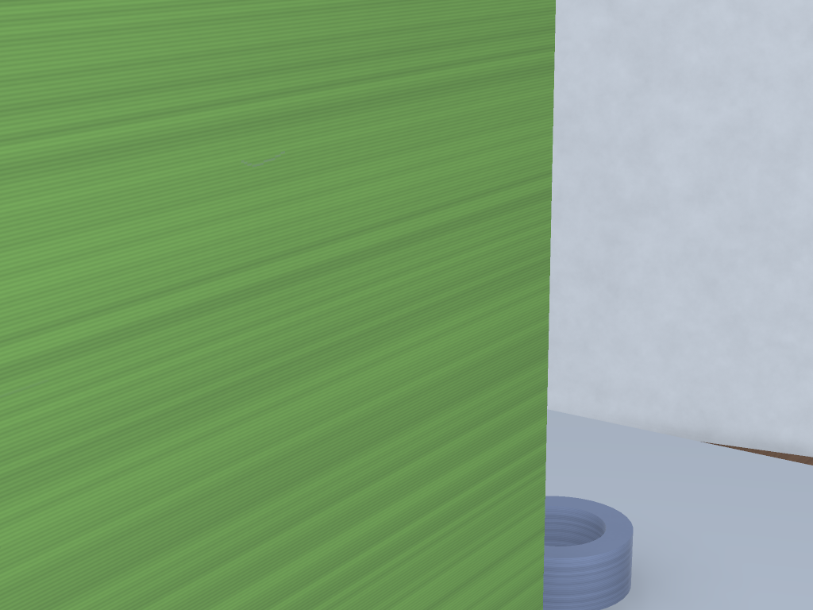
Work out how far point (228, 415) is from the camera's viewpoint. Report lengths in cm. 18.0 centimetres
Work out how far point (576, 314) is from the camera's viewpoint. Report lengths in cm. 294.1 centimetres
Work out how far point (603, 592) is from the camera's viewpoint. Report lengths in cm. 46.2 centimetres
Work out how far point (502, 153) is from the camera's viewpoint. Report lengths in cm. 22.6 centimetres
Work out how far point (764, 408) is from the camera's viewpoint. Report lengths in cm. 283.3 centimetres
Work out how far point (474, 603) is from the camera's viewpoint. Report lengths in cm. 23.9 centimetres
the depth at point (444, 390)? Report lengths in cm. 22.2 centimetres
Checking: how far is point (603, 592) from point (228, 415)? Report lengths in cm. 30.3 centimetres
